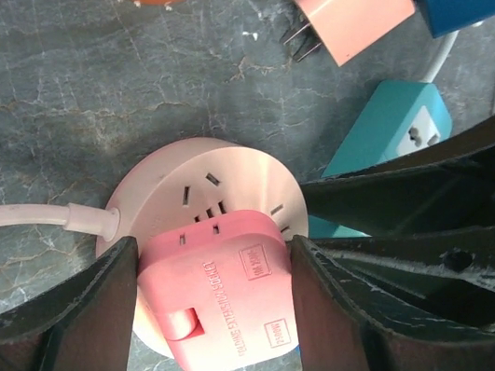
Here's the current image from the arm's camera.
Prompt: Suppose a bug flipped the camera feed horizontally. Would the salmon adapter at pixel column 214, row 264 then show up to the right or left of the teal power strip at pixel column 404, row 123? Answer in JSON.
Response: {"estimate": "right"}

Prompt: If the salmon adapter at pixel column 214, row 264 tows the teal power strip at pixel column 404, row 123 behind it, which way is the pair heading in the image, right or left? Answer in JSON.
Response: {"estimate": "left"}

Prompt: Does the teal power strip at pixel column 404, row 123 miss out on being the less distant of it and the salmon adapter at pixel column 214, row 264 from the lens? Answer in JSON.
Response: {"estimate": "yes"}

